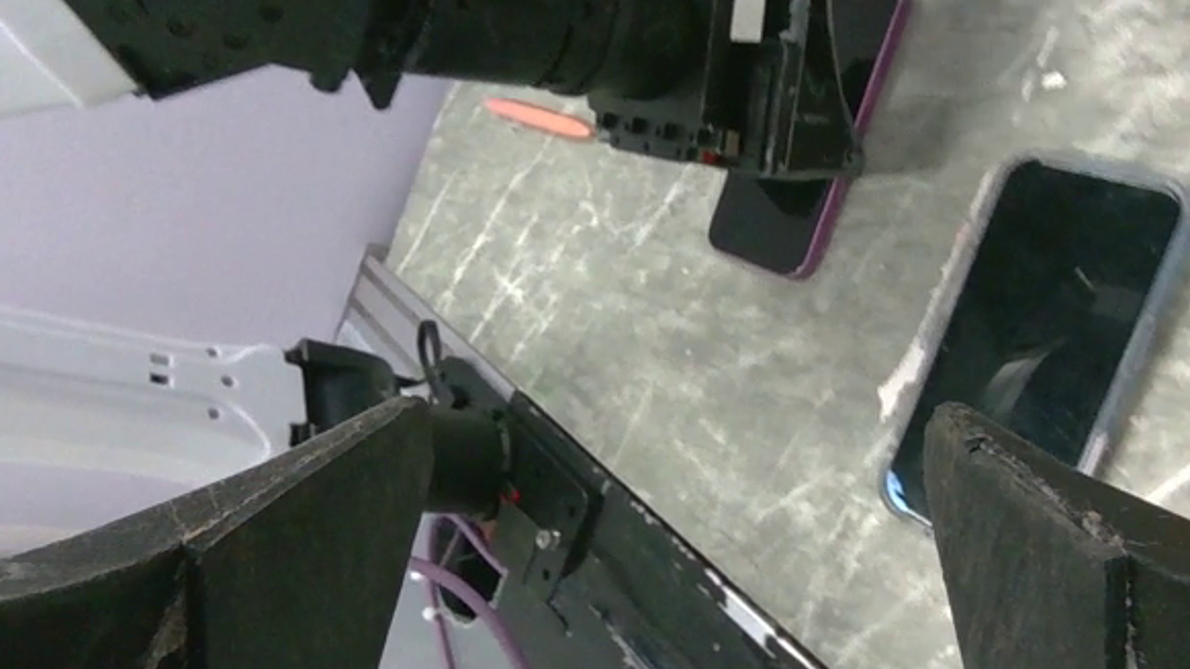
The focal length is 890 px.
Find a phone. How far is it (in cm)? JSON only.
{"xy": [1088, 234], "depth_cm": 31.6}
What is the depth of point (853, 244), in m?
0.40
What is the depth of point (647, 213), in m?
0.51
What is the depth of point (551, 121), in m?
0.59
